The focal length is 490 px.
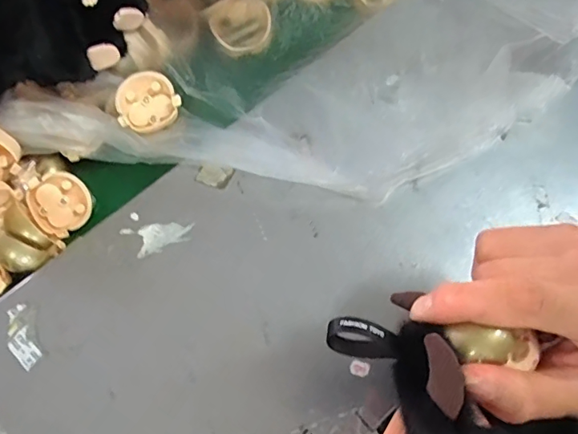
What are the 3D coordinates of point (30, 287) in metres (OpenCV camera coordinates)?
(-0.192, 0.052, 0.359)

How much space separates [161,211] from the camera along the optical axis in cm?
37.6

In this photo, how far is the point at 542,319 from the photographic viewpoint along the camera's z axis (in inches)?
7.70

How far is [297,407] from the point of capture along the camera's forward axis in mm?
323

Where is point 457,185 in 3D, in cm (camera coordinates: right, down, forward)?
(12.7, -2.4, 37.2)

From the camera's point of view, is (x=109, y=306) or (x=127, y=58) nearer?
(x=109, y=306)

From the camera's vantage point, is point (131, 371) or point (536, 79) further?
point (536, 79)

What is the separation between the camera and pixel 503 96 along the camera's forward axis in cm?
39.8

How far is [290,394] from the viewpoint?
326mm

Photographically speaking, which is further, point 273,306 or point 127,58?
point 127,58

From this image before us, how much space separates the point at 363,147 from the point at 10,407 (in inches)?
12.22

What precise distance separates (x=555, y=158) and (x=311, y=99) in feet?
0.638

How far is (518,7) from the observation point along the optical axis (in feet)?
1.095

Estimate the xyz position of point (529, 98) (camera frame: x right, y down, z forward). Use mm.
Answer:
(192, -95, 396)

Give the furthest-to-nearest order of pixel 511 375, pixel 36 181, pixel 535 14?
pixel 36 181
pixel 535 14
pixel 511 375

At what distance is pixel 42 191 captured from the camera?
0.396 meters

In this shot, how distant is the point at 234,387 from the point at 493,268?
188mm

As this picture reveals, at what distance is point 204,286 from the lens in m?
0.353

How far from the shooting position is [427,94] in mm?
399

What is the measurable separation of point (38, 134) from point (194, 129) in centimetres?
12.6

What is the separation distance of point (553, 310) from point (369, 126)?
0.743 feet

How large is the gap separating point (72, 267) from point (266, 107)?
0.195 meters

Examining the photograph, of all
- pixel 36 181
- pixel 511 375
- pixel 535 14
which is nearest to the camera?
pixel 511 375
